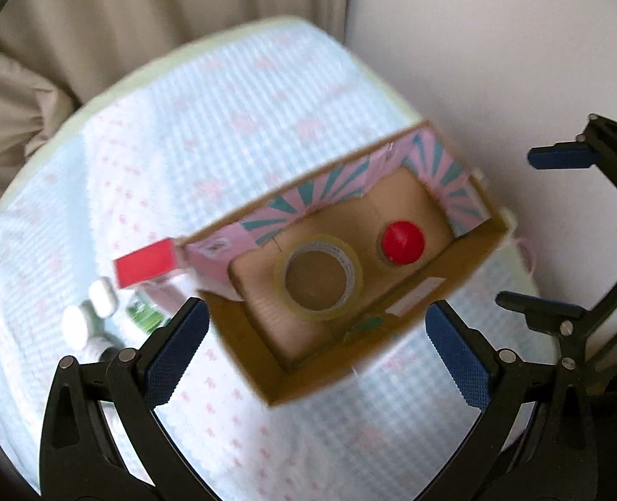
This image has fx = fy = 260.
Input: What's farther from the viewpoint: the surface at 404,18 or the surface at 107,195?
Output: The surface at 404,18.
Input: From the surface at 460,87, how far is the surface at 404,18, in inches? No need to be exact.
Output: 9in.
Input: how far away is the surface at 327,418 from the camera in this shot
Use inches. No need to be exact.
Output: 10in.
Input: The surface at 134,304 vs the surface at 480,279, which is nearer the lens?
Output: The surface at 134,304.
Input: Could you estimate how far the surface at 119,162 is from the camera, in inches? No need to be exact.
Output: 12in.
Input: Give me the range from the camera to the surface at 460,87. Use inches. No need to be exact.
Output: 15in.
